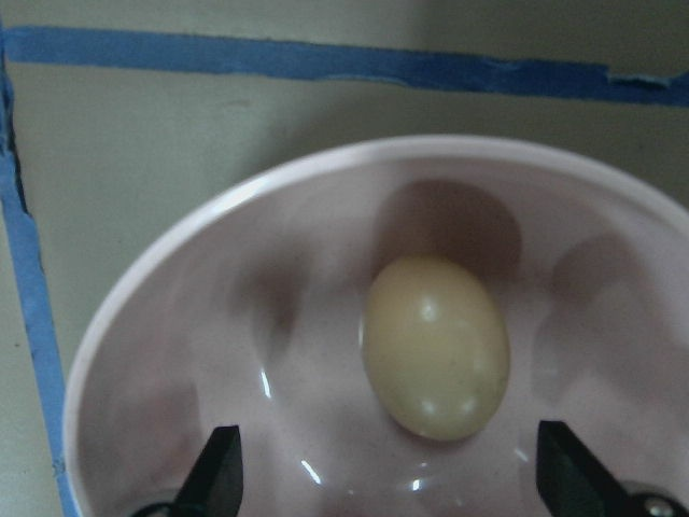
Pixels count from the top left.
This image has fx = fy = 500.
Need to align with the pink bowl at (x=139, y=324): what's my horizontal and vertical correction?
=> 0.066m to the left, 0.044m up
Need to align with the egg at (x=434, y=346): what's my horizontal and vertical correction?
=> 0.011m to the right, 0.037m up
please estimate depth for the pink bowl at (x=139, y=324)
=> 0.129m
